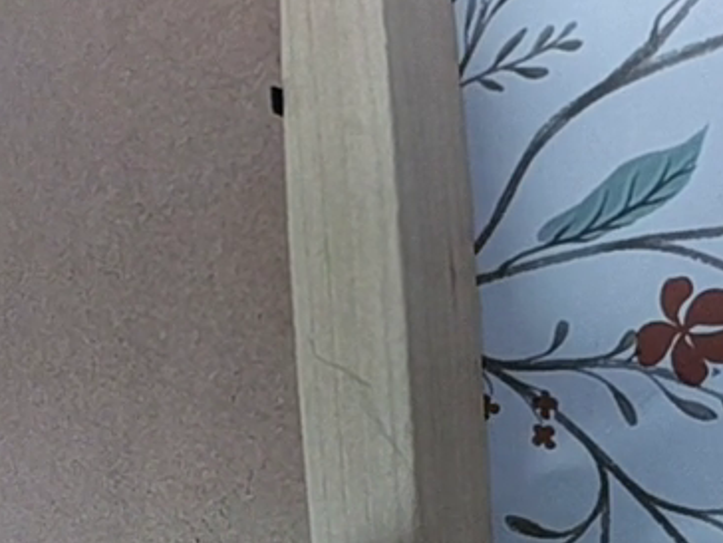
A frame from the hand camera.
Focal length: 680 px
What's the range from the camera to pixel (281,488)?
Options: 24.6 centimetres | 11.2 centimetres
-> 11.2 centimetres
How far is it from pixel (281,488) over to pixel (153,452)?
Options: 3.3 centimetres | 11.1 centimetres | 6.1 centimetres
-> 3.3 centimetres
Which of pixel (702,289) and pixel (181,317) is the camera farther from?
Options: pixel (702,289) | pixel (181,317)
-> pixel (181,317)
Distance of pixel (334,492) from the lens?
Options: 37.3 centimetres | 18.7 centimetres | 9.3 centimetres
-> 9.3 centimetres
please estimate depth for pixel (189,378)
Options: 26.8 centimetres | 5.7 centimetres | 58.1 centimetres | 12.4 centimetres
-> 12.4 centimetres
What's the depth of pixel (112,279) in this frame?
Options: 20.7 centimetres | 13.6 centimetres
-> 13.6 centimetres
Guess how far pixel (153,452) is from the lens.
Options: 19.1 centimetres | 13.0 centimetres
-> 13.0 centimetres
